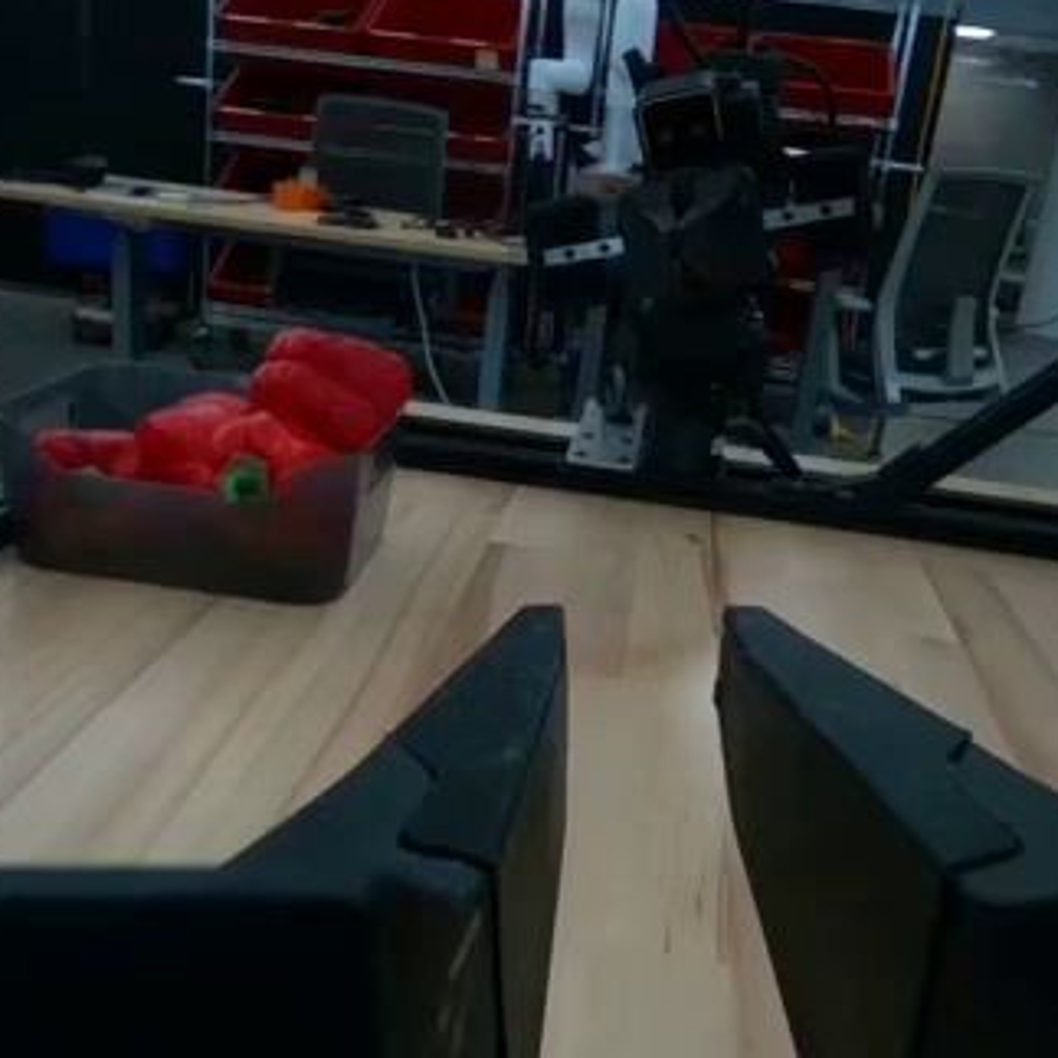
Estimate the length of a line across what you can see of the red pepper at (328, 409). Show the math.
Physical size ≈ 7.3 cm
Edge pixels: (255, 371), (374, 434)
Size in the image = √((374 − 255)² + (434 − 371)²) = 135 px
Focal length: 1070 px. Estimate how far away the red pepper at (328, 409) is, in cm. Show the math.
Depth = focal length × physical size ÷ size in the image = 1070 × 7.3 ÷ 135 = 57.9 cm
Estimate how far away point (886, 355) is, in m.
2.837
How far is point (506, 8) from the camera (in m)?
3.427
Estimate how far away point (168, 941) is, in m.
0.035
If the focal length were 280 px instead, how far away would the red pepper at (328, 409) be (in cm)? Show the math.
Depth = focal length × physical size ÷ size in the image = 280 × 7.3 ÷ 135 = 15.1 cm
